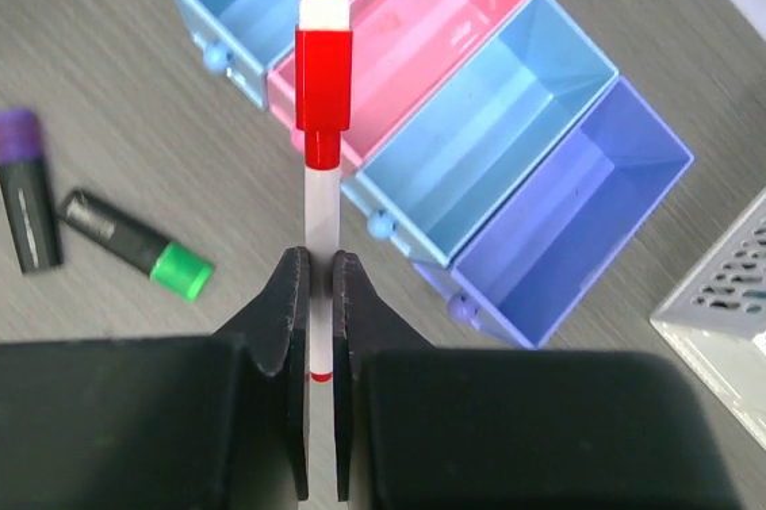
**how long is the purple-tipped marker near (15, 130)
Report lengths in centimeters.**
10.4 centimetres

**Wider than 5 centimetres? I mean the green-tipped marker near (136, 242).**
no

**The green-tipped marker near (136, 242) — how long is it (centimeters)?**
10.5 centimetres

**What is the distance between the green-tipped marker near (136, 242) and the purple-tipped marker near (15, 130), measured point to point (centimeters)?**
10.4 centimetres

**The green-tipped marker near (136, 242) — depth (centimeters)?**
33.8 centimetres

